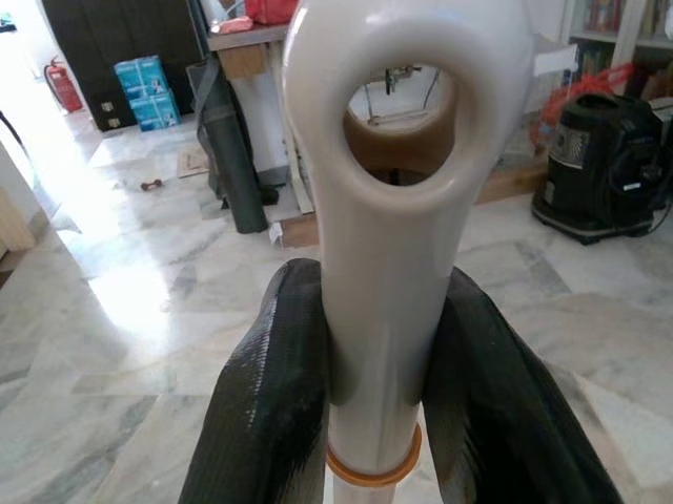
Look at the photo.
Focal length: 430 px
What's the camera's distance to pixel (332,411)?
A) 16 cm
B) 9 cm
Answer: B
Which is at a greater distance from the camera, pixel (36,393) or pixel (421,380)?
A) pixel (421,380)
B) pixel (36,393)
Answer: B
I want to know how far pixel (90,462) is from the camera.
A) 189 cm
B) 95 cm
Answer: B
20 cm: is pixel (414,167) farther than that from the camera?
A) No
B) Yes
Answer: A
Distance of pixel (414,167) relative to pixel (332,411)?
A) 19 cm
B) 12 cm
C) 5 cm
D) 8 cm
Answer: C
